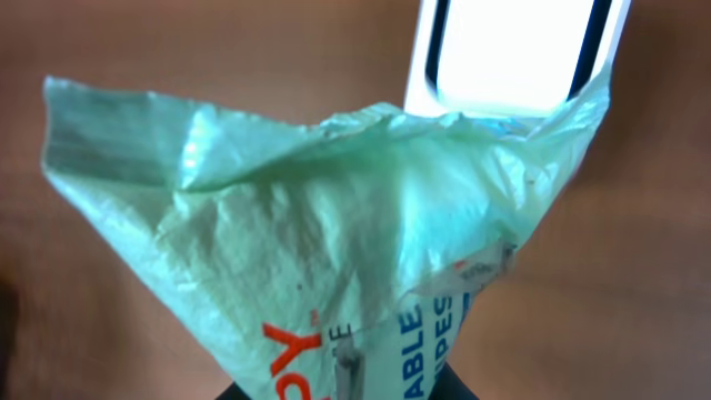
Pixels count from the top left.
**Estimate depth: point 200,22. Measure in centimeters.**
32.6 centimeters

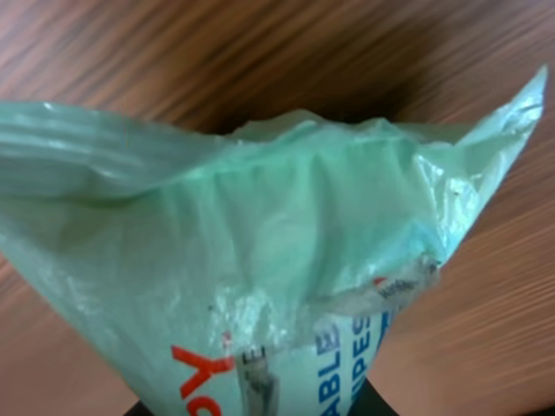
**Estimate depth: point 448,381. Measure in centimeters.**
20.5 centimeters

